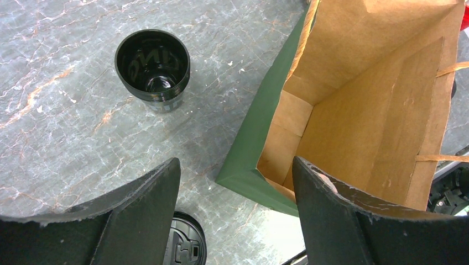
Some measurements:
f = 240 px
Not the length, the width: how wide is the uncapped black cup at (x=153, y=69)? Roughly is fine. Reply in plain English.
Close to 9 cm.
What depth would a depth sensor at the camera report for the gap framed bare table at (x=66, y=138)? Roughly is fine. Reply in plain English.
36 cm from the camera.
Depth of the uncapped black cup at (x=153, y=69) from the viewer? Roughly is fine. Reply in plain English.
It's about 37 cm away.
